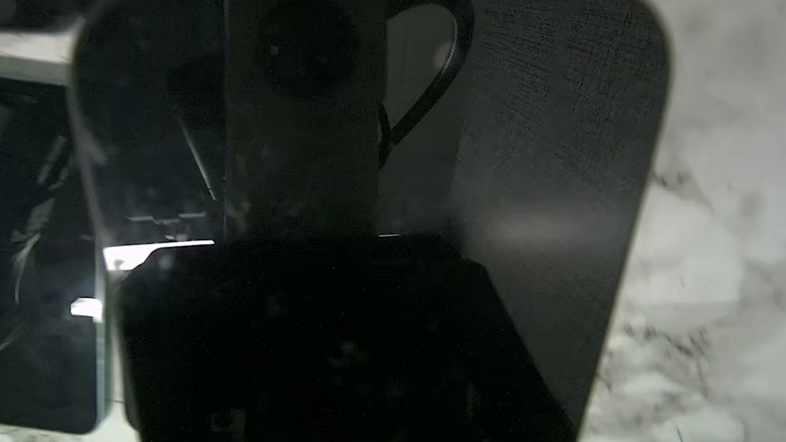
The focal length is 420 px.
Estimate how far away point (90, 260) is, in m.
0.18
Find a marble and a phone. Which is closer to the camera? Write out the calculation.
Marble: at (768, 431), depth ≈ 20.3 cm
Phone: at (19, 255), depth ≈ 17.7 cm
Comparison: 17.7 < 20.3
Answer: phone
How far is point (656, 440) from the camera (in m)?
0.20
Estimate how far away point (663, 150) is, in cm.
17.6
